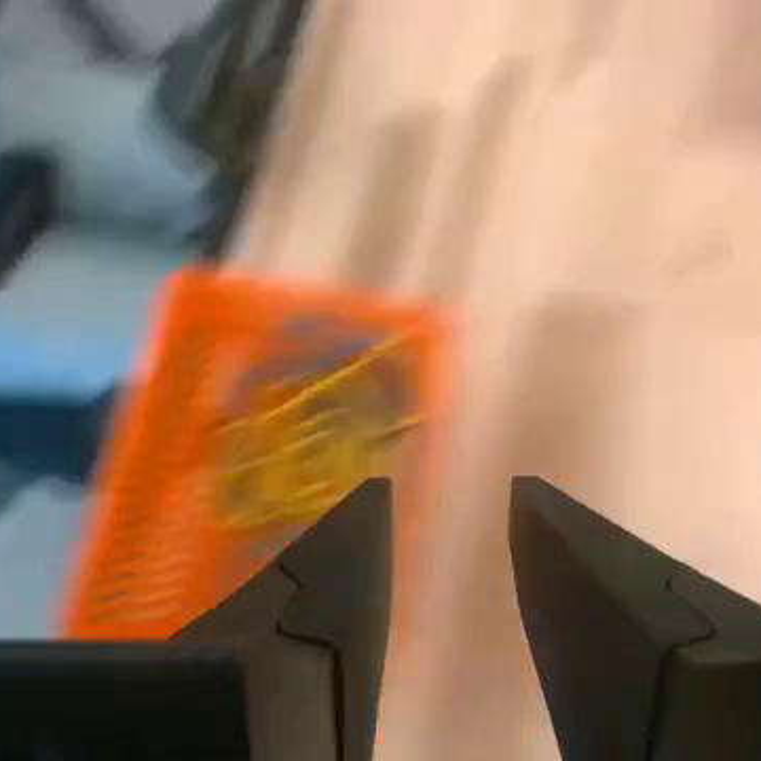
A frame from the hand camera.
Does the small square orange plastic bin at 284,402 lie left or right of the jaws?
Pretty sure it's left.
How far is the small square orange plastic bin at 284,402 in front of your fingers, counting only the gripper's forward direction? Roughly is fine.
Estimated 17 cm.
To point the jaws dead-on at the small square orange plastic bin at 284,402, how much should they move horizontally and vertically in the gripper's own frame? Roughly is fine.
Go 5 cm left and 5 cm down.
